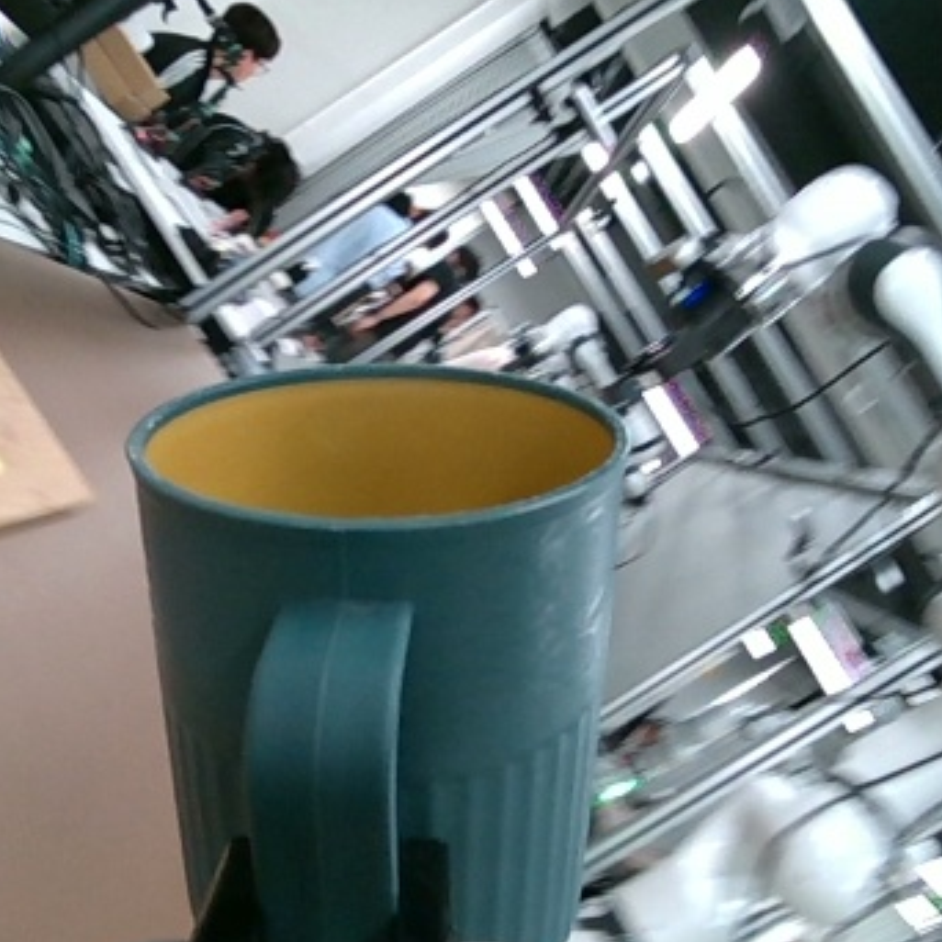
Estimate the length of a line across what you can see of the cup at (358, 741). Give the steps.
Actual span ≈ 6.4 cm
Opposite edges: (174, 767), (600, 709)
Span in the image = √((600 − 174)² + (767 − 709)²) = 430 px
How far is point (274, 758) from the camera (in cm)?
12.3
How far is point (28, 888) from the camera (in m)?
0.487
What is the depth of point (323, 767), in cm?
12.2
